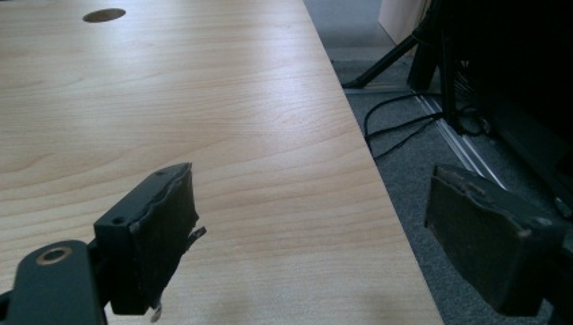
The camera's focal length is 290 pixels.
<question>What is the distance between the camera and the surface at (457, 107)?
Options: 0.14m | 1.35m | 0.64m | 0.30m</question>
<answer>1.35m</answer>
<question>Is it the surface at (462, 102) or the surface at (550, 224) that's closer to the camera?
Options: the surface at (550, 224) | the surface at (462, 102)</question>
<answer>the surface at (550, 224)</answer>
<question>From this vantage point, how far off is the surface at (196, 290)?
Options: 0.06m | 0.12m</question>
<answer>0.12m</answer>
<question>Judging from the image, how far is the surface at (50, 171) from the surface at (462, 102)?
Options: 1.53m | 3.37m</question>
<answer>1.53m</answer>
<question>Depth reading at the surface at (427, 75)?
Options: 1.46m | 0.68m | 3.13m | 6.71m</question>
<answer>1.46m</answer>
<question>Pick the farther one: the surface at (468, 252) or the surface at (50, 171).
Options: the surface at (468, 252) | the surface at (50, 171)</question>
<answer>the surface at (50, 171)</answer>
